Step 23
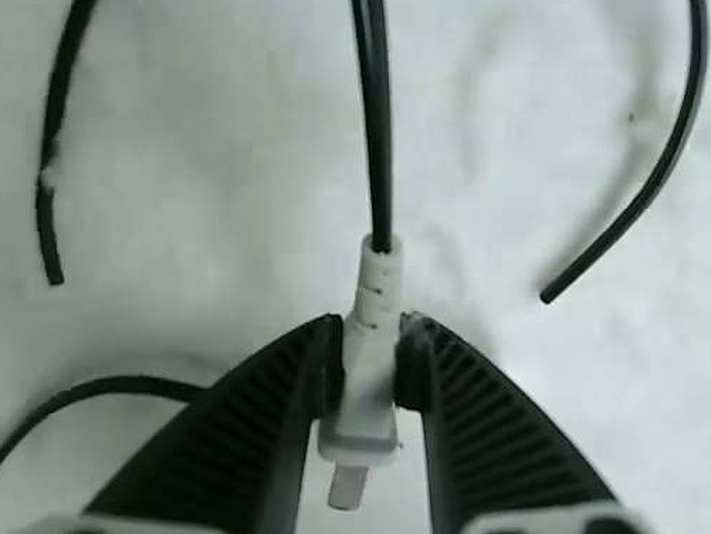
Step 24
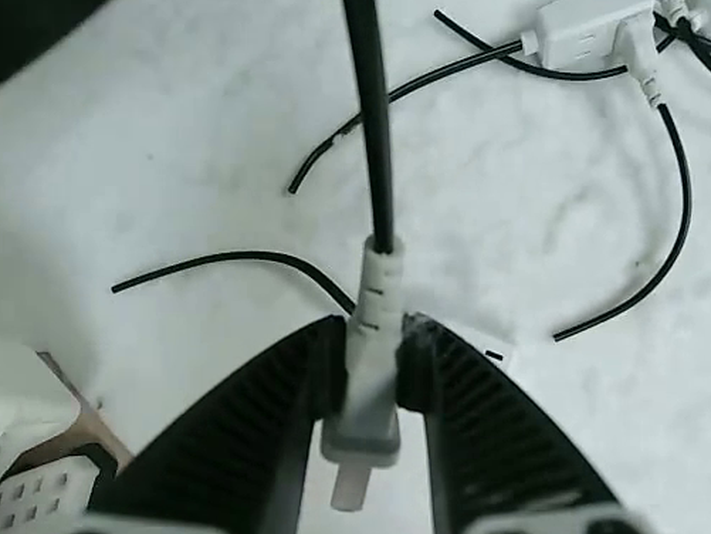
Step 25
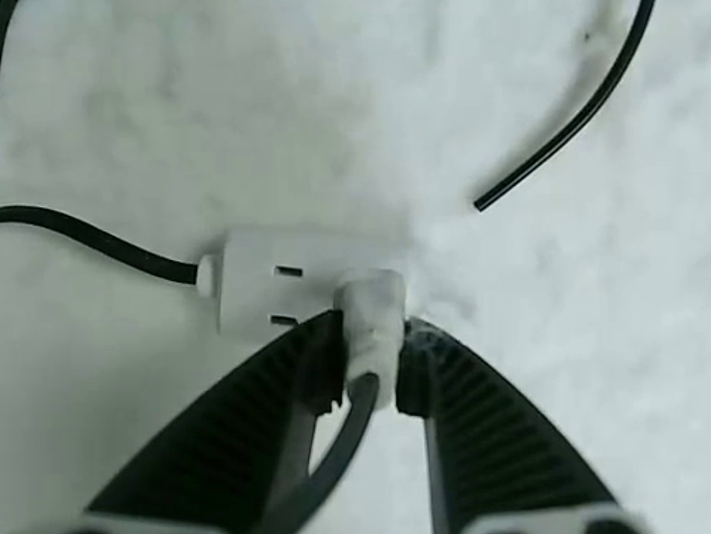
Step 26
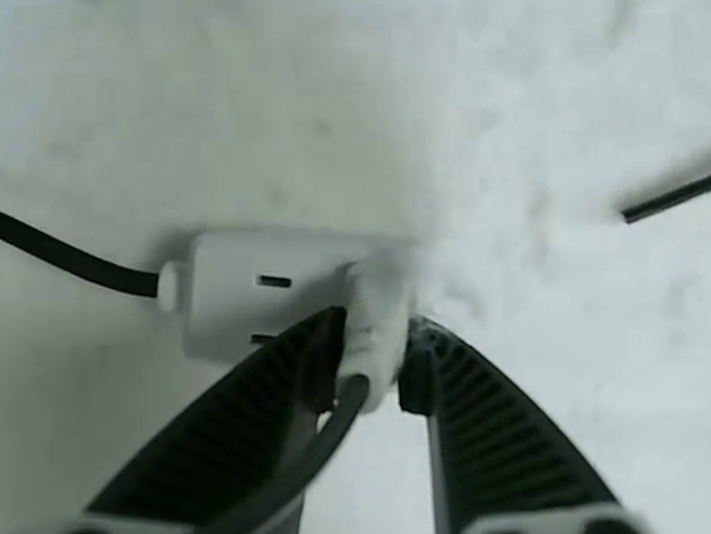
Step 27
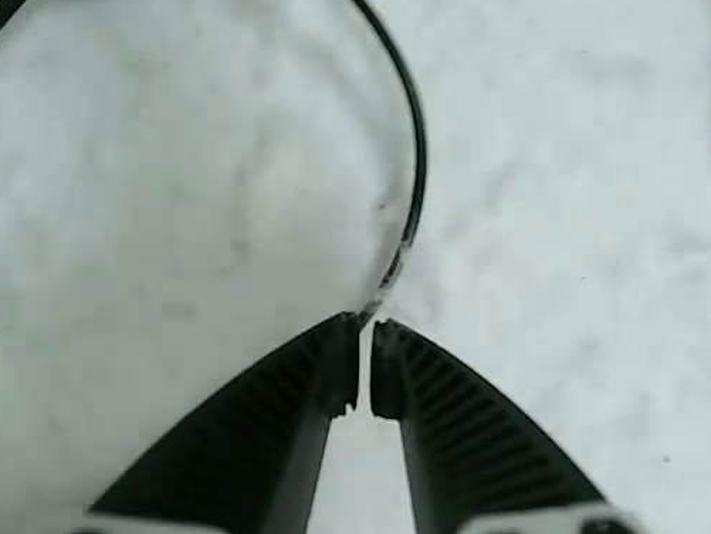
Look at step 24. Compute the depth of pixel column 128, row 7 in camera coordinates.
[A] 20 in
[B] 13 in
[B]
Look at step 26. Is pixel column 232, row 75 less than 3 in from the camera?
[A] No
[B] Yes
[A]
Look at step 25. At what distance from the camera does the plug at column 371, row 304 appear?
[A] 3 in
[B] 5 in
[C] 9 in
[B]
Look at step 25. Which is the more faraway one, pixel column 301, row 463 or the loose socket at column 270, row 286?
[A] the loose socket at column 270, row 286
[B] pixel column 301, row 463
[A]
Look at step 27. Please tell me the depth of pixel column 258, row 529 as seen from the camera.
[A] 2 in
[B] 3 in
[B]
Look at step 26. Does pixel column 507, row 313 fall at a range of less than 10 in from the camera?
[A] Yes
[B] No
[A]
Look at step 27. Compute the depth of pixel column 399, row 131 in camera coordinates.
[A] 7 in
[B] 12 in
[A]
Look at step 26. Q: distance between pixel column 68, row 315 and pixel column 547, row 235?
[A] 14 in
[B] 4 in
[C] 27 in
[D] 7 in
[B]
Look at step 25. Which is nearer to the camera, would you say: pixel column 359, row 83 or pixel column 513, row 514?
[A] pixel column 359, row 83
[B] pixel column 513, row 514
[B]
